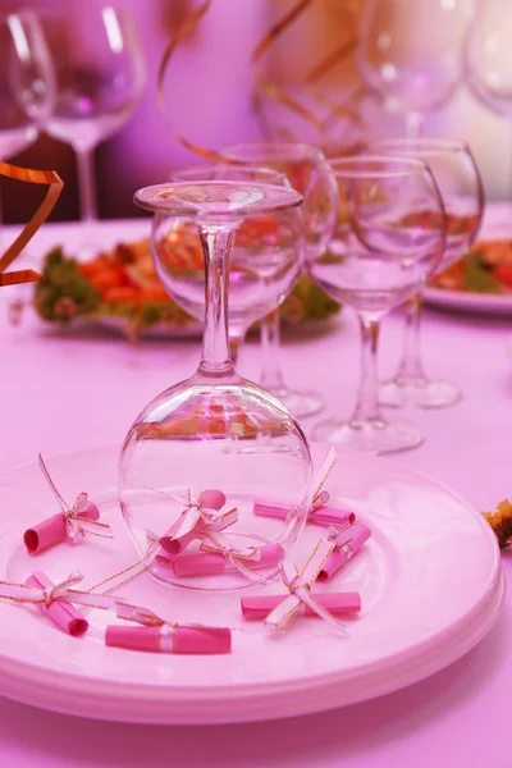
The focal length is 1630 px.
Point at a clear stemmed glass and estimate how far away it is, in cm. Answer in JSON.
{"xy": [215, 400], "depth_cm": 69.4}
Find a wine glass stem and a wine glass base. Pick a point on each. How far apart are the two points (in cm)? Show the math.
Wine glass stem: pixel (216, 300), depth ≈ 68.6 cm
Wine glass base: pixel (369, 435), depth ≈ 93.9 cm
Gap across the image ≈ 10.5 cm
Depth gap = 93.9 − 68.6 = 25.3 cm
Straight-line distance = √(gap across the image² + depth gap²) = √(10.5² + 25.3²) = 27.4 cm
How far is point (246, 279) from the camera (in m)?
0.910
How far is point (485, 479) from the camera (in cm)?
85.8
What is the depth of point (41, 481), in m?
0.783
